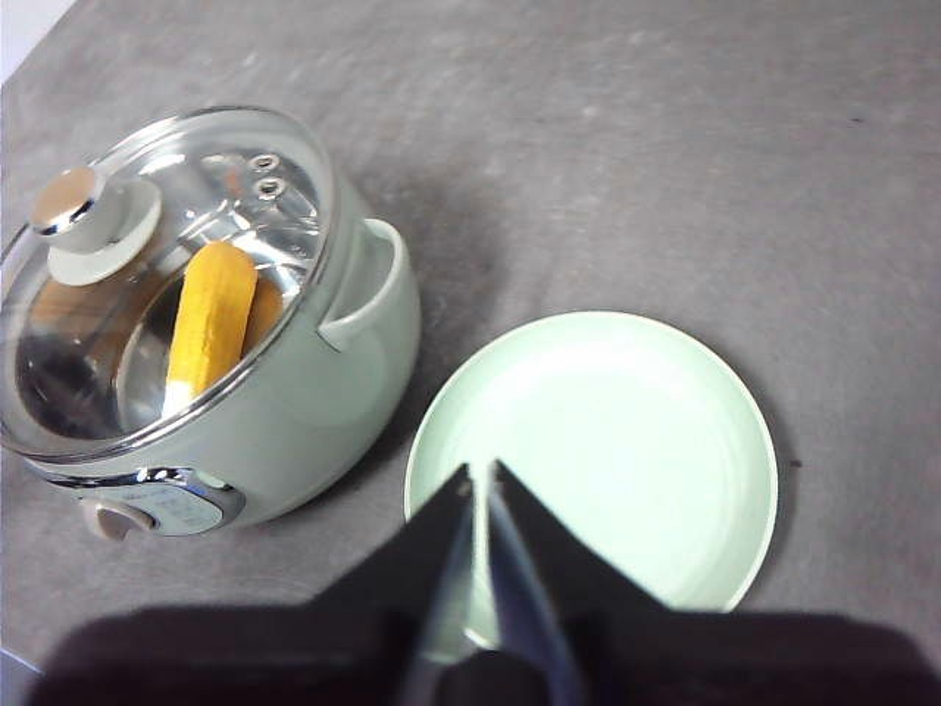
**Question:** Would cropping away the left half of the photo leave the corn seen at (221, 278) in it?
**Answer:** no

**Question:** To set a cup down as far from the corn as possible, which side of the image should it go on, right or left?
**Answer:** right

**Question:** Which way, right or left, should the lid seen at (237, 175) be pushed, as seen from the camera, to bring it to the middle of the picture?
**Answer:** right

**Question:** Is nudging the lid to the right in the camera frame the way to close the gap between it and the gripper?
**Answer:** yes

